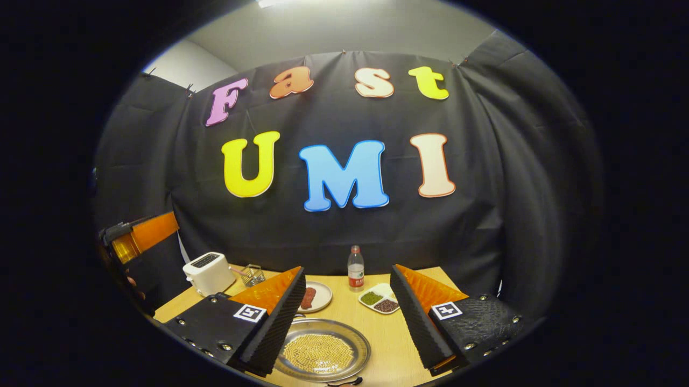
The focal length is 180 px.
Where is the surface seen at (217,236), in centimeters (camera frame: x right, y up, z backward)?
(-64.2, -22.3, -67.0)

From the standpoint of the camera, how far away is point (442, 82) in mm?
625

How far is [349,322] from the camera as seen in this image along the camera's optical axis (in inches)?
15.83

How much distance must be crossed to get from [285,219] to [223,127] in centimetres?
62.7

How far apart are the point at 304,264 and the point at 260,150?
607 mm

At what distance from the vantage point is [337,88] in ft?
2.156

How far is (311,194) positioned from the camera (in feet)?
2.209

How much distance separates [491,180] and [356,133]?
2.180 feet

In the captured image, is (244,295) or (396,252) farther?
(396,252)

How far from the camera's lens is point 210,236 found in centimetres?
65.5

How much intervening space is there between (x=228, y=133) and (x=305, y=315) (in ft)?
3.102

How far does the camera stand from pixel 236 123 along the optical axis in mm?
659

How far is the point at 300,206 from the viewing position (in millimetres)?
689

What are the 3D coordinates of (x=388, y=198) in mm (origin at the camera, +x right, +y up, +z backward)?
(169, -5, -659)

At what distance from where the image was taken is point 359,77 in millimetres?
657

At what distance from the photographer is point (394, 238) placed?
0.669m

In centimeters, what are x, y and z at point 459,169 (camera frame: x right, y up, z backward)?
(49.5, 14.0, -62.3)

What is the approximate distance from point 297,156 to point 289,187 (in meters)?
0.152

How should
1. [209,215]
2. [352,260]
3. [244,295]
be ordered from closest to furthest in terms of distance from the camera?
[244,295] → [352,260] → [209,215]

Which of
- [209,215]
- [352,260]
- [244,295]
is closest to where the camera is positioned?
[244,295]

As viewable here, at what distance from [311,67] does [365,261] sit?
44.34 inches

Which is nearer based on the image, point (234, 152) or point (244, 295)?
point (244, 295)
